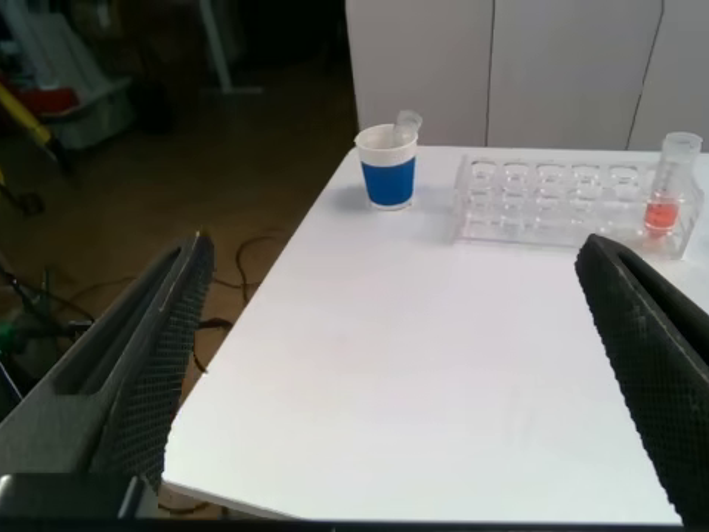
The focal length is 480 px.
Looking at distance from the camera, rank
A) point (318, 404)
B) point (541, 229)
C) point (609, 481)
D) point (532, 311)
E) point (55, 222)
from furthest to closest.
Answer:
point (55, 222) > point (541, 229) > point (532, 311) > point (318, 404) > point (609, 481)

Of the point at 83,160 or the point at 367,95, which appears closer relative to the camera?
the point at 367,95

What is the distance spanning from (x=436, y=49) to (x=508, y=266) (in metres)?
0.962

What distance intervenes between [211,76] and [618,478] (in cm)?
393.4

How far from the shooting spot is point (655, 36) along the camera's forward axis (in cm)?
117.5

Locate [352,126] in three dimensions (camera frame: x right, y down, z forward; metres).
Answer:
(-0.013, -0.808, 2.766)

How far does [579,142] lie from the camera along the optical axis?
55.09 inches

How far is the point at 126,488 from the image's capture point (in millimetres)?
63

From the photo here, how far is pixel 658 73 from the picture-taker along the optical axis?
1.208m

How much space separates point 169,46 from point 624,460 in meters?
3.752

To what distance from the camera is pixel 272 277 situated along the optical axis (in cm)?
55.1

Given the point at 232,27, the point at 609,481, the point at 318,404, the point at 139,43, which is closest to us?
the point at 609,481

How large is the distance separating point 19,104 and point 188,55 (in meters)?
1.334

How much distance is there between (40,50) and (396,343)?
11.682ft

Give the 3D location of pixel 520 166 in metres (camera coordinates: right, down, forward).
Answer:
(0.190, -0.114, 0.546)

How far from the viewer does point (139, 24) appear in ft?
10.310

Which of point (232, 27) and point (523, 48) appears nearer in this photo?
point (523, 48)

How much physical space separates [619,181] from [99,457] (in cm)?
54.9

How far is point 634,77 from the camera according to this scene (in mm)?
1249

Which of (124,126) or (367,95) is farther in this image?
(124,126)

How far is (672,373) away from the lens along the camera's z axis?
0.086 meters

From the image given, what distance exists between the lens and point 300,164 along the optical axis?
97.67 inches

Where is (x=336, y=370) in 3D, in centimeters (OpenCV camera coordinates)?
(-1.7, 9.5, 43.7)
